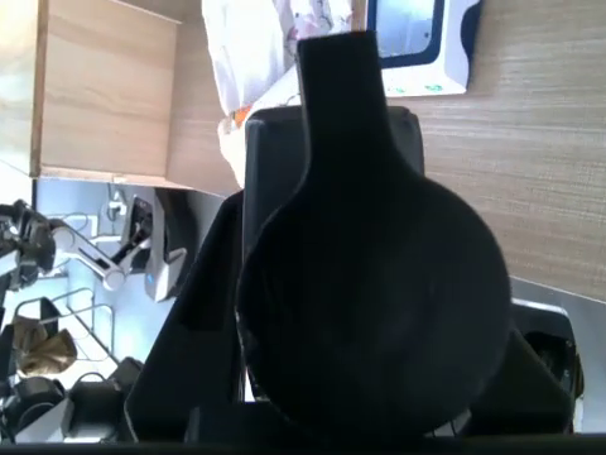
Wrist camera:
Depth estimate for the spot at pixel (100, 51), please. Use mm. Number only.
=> 741
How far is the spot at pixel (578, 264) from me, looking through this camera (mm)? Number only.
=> 342
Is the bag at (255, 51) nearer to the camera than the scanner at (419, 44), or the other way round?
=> scanner
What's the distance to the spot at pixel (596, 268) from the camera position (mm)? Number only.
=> 333
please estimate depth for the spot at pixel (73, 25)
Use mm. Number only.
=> 698
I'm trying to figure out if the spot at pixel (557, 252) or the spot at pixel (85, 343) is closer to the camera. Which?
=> spot at pixel (557, 252)
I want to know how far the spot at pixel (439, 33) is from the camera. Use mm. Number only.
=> 372
